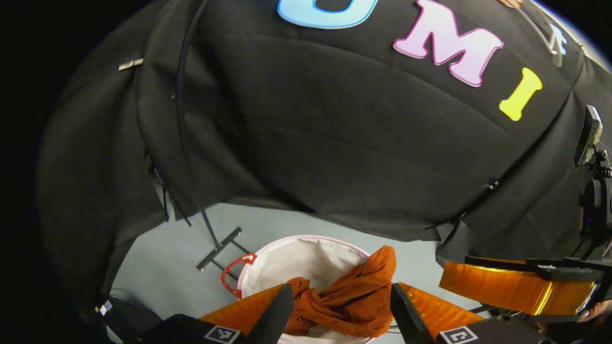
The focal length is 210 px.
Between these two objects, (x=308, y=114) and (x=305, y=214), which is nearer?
(x=308, y=114)

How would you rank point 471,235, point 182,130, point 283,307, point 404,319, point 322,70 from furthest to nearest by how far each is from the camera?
1. point 471,235
2. point 322,70
3. point 182,130
4. point 283,307
5. point 404,319

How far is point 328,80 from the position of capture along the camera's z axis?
55.3 cm

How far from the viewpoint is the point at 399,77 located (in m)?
0.51

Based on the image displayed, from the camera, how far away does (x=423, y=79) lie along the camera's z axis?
1.622 feet

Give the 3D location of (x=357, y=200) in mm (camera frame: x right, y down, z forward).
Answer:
(220, 135, 853)

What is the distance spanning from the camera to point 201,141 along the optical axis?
778mm

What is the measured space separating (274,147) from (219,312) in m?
0.71

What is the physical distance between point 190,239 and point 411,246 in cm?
116.5

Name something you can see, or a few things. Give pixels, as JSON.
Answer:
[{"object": "laundry hamper", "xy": [291, 265]}, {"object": "red handle", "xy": [230, 269]}, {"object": "orange clothes", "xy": [346, 297]}]

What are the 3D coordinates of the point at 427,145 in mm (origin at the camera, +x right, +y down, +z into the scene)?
(402, -114, 605)

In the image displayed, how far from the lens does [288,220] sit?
1.00 m

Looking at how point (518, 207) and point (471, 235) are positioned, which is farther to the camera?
point (471, 235)

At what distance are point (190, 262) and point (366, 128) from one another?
0.99 meters

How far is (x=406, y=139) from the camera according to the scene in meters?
0.62

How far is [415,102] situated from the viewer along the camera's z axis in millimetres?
535

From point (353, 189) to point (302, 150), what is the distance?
10.71 inches

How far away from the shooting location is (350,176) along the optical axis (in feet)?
2.54
